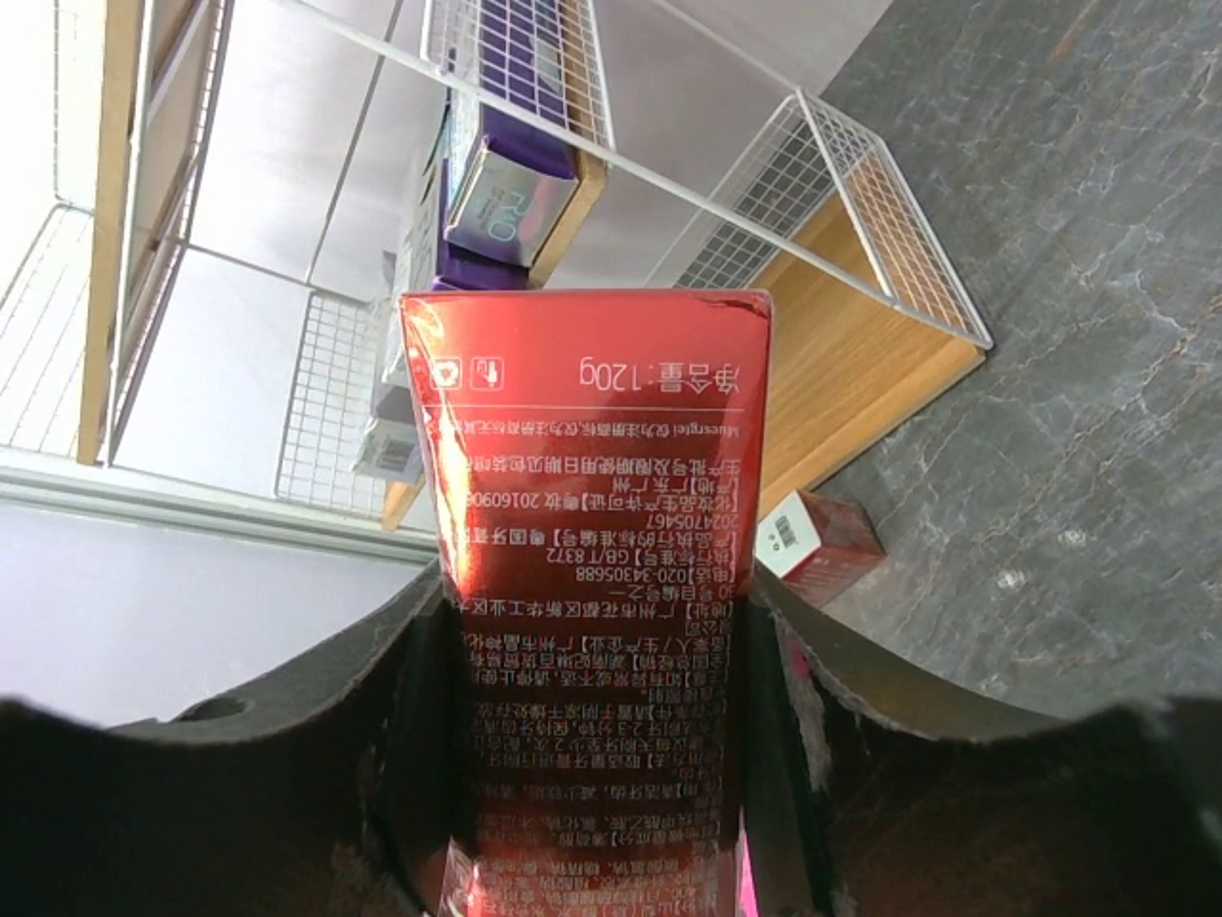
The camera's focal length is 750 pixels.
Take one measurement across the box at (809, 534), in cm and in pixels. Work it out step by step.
True span: about 6.5 cm
Endpoints: (780, 505), (855, 579)
Span in pixels = sqrt((855 - 780)^2 + (579 - 505)^2) = 105 px
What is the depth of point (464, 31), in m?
0.299
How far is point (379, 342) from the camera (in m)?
0.433
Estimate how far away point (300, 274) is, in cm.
66.9
